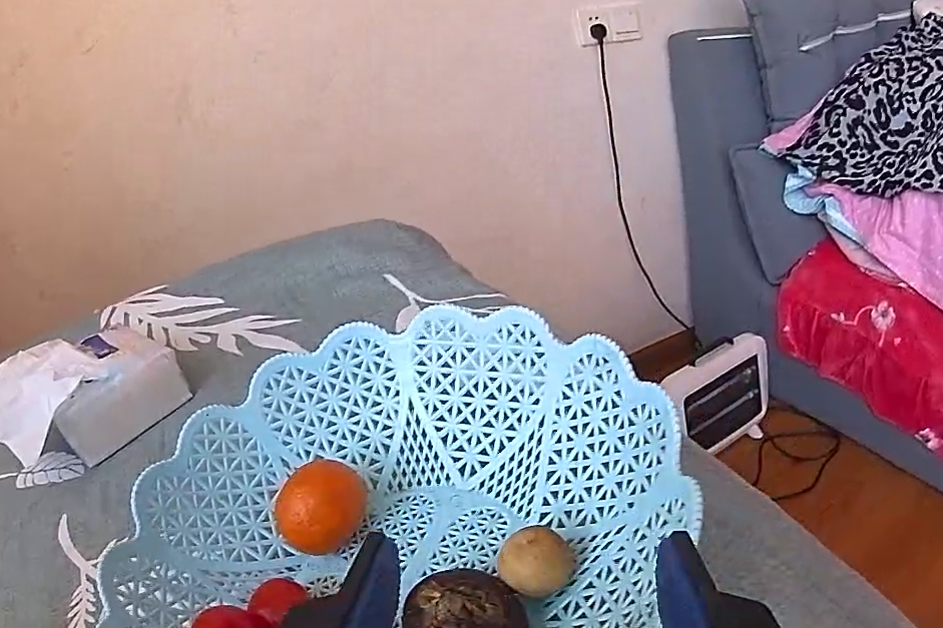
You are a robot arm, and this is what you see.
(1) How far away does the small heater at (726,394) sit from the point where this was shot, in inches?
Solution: 50.6 in
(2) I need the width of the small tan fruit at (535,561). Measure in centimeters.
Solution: 2.5 cm
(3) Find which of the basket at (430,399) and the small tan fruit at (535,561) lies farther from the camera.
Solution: The basket
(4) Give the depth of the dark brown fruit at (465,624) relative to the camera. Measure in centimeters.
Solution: 18.3 cm
